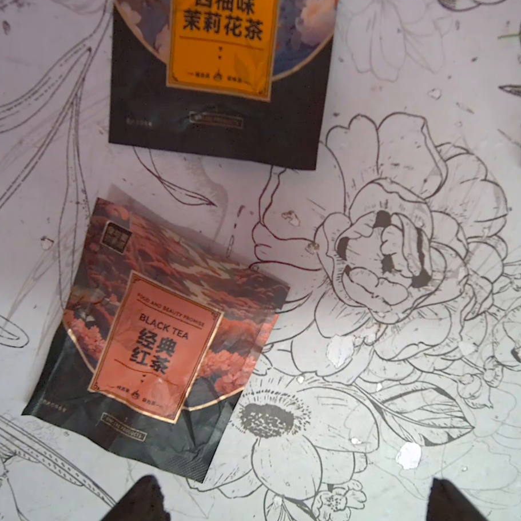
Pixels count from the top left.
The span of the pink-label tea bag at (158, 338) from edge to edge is 7 cm.
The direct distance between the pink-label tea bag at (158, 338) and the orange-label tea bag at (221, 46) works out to 10 cm.
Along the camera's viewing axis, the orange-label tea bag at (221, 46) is 14 cm out.
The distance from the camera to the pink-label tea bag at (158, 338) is 15 cm.
